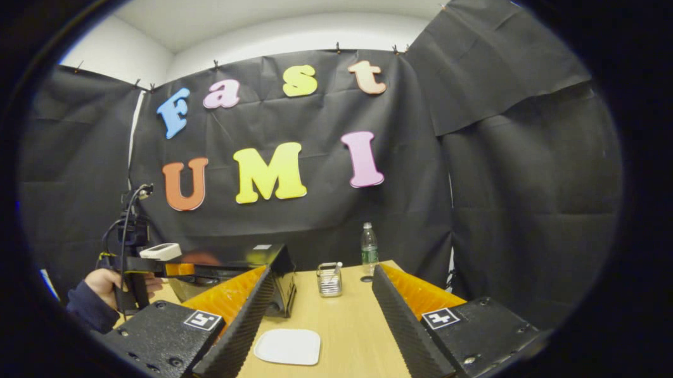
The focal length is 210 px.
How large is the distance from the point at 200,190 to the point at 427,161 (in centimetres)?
113.8

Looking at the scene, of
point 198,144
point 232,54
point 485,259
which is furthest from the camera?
point 232,54

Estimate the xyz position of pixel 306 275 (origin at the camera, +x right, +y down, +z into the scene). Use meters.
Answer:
(-0.112, 0.381, 0.725)

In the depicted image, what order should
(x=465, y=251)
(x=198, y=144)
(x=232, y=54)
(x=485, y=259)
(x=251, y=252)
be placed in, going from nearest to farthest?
(x=251, y=252) < (x=485, y=259) < (x=465, y=251) < (x=198, y=144) < (x=232, y=54)

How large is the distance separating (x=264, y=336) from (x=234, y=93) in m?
1.277

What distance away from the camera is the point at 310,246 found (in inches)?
34.73

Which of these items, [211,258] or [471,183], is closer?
[211,258]

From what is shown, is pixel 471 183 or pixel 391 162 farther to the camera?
pixel 391 162

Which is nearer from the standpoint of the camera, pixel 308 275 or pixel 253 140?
pixel 308 275

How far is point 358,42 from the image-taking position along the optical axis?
3.620ft

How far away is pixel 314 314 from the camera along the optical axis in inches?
17.45

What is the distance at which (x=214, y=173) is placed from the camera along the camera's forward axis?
2.918 feet

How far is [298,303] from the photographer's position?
50.4 centimetres

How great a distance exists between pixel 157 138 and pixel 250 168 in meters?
0.733

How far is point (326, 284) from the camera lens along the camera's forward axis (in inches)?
22.25

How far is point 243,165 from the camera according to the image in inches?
36.73

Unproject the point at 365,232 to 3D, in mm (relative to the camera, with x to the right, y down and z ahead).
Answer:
(104, 173, 706)

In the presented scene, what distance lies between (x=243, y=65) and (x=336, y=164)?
0.978 metres

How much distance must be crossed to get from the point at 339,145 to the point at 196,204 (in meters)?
0.794

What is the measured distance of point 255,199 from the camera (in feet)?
2.984

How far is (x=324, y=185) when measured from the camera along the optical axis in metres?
0.930

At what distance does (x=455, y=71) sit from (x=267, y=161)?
3.410 feet

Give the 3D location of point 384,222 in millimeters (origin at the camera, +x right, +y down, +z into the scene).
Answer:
(223, 175, 916)
